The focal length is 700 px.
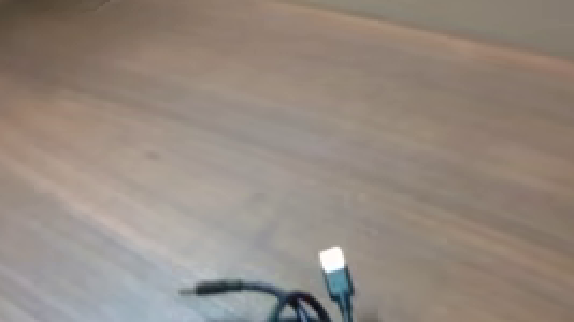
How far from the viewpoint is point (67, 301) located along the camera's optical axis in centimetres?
48.8

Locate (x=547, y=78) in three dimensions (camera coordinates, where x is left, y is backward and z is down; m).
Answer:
(-0.230, -0.609, -0.073)

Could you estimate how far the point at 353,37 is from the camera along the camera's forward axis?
73.1cm

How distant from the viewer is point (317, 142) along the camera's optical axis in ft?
1.94

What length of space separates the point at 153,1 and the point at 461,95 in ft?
1.52

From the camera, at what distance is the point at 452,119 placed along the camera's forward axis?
22.94 inches

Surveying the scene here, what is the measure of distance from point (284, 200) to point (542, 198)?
7.42 inches

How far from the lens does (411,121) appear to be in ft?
1.94

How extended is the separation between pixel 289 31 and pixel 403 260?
1.231 feet

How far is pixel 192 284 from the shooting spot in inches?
18.90

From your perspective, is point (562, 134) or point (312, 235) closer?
point (312, 235)

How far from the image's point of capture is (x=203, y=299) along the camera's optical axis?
18.38 inches

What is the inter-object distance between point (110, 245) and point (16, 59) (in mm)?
405

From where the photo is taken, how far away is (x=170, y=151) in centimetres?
61.6

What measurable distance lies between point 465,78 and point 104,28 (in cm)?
45.7

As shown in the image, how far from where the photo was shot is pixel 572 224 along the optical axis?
18.23 inches

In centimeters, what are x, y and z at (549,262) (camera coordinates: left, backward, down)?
(-16.7, -43.9, 6.5)

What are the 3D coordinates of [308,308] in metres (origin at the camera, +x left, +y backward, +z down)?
(-0.014, -0.439, 0.093)

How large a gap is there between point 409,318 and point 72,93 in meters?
0.47
